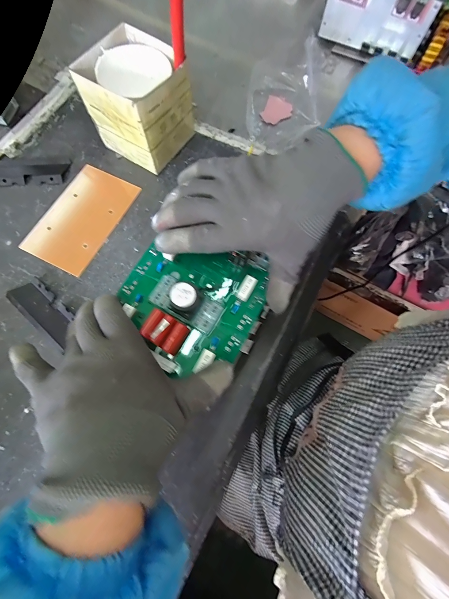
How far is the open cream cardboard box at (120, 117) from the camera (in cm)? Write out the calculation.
Endpoints: (95, 44), (181, 149)
Actual size ≈ 19.4 cm
Apparent size = √((181 − 95)² + (149 − 44)²) = 136 px
Focal length ≈ 270 px
Distance from the camera = focal length × actual size ÷ apparent size = 270 × 19.4 ÷ 136 = 38.5 cm
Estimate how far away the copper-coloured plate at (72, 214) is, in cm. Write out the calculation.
Endpoints: (112, 175), (47, 263)
Actual size ≈ 15.9 cm
Apparent size = √((112 − 47)² + (263 − 175)²) = 109 px
Distance from the camera = focal length × actual size ÷ apparent size = 270 × 15.9 ÷ 109 = 39.4 cm
